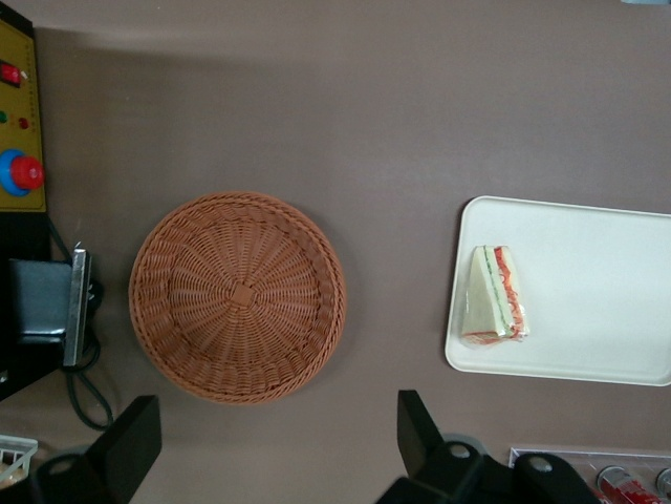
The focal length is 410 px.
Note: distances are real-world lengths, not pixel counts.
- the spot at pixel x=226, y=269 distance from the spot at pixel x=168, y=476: 34.7cm
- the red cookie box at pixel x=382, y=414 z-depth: not in the image
